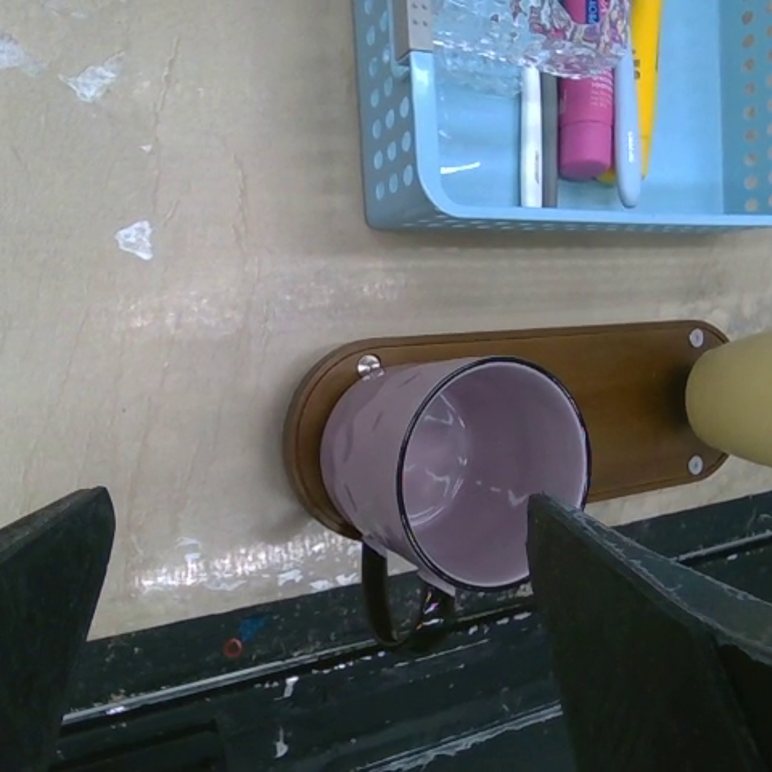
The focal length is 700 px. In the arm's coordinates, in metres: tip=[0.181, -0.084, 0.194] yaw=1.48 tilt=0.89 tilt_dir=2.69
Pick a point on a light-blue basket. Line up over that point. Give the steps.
Light-blue basket: pixel (751, 169)
Spot straight below the gripper: (170, 433)
Gap right in the image ≈ 0.362 m
Gap up in the image ≈ 0.161 m
Image right, in the arm's axes = (cos(yaw), sin(yaw)) = (cos(1.48), sin(1.48)) = (0.091, 0.996)
Image up, in the arm's axes = (-sin(yaw), cos(yaw)) = (-0.996, 0.091)
Move = gap right × image right + gap up × image up = 0.362 × (0.091, 0.996) + 0.161 × (-0.996, 0.091) = (-0.127, 0.375) m
Goal = tip + move = (0.181, -0.084) + (-0.127, 0.375) = (0.054, 0.291) m
Distance to move = √((-0.127)² + 0.375²) = 0.396 m
Lined up already (within 0.02 m)? 0.396 ≥ 0.02, so no
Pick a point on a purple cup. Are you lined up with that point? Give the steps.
Purple cup: pixel (454, 435)
Spot straight below the gripper: (170, 433)
Gap right in the image ≈ 0.132 m
Gap up in the image ≈ -0.001 m
Image right, in the arm's axes = (cos(yaw), sin(yaw)) = (cos(1.48), sin(1.48)) = (0.091, 0.996)
Image up, in the arm's axes = (-sin(yaw), cos(yaw)) = (-0.996, 0.091)
Move = gap right × image right + gap up × image up = 0.132 × (0.091, 0.996) + (-0.001) × (-0.996, 0.091) = (0.013, 0.131) m
Goal = tip + move = (0.181, -0.084) + (0.013, 0.131) = (0.194, 0.047) m
Distance to move = √(0.013² + 0.131²) = 0.132 m
Lined up (within 0.02 m)? 0.132 ≥ 0.02, so no
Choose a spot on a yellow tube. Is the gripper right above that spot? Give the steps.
Yellow tube: pixel (642, 52)
Spot straight below the gripper: (170, 433)
Gap right in the image ≈ 0.252 m
Gap up in the image ≈ 0.210 m
Image right, in the arm's axes = (cos(yaw), sin(yaw)) = (cos(1.48), sin(1.48)) = (0.091, 0.996)
Image up, in the arm's axes = (-sin(yaw), cos(yaw)) = (-0.996, 0.091)
Move = gap right × image right + gap up × image up = 0.252 × (0.091, 0.996) + 0.210 × (-0.996, 0.091) = (-0.186, 0.270) m
Goal = tip + move = (0.181, -0.084) + (-0.186, 0.270) = (-0.005, 0.186) m
Distance to move = √((-0.186)² + 0.270²) = 0.328 m
Lined up (within 0.02 m)? 0.328 ≥ 0.02, so no
